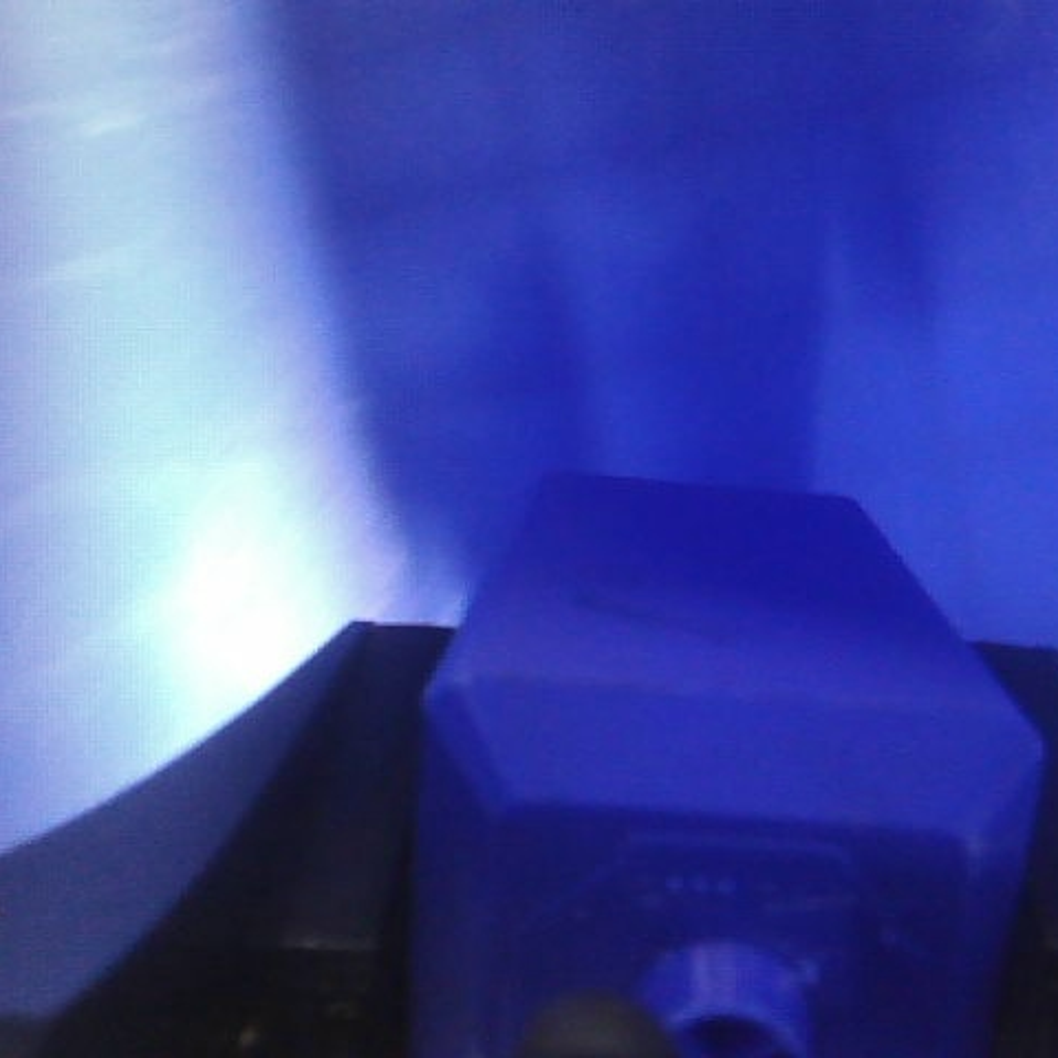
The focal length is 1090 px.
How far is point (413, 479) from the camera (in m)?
0.178
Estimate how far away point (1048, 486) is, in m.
0.175
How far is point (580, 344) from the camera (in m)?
0.178
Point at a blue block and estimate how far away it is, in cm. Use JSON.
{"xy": [732, 783], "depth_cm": 7.4}
